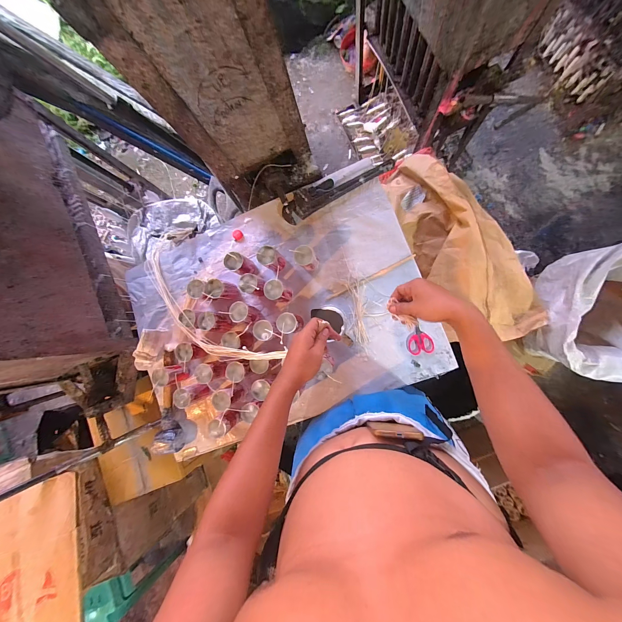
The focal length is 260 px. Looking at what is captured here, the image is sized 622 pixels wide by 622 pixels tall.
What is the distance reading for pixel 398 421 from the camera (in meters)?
0.46

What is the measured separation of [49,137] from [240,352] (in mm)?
986

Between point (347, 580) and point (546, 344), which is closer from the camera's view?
point (347, 580)

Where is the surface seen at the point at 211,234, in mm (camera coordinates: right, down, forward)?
(-297, -229, 778)

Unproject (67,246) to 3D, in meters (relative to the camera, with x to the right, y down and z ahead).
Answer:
(-0.668, -0.177, 0.717)

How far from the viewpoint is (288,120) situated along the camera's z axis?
0.61m

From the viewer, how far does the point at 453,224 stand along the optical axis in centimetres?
77.5

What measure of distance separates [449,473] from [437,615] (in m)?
0.20

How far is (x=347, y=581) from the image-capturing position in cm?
22.5

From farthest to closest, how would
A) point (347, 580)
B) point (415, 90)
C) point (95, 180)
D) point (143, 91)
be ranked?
point (95, 180), point (415, 90), point (143, 91), point (347, 580)

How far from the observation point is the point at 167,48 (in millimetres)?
403

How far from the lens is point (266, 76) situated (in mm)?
506

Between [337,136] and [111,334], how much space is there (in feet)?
4.64

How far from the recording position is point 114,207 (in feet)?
4.12

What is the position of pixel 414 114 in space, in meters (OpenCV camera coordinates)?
(0.392, -0.741, 0.983)

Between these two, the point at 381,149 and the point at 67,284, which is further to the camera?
the point at 381,149

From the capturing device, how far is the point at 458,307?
1.368 ft

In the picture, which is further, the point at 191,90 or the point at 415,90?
the point at 415,90

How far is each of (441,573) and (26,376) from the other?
0.89 meters

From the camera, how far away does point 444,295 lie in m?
0.43

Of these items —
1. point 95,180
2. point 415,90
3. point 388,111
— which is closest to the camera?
point 415,90

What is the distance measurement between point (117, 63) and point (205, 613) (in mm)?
707

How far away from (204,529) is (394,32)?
4.737 feet
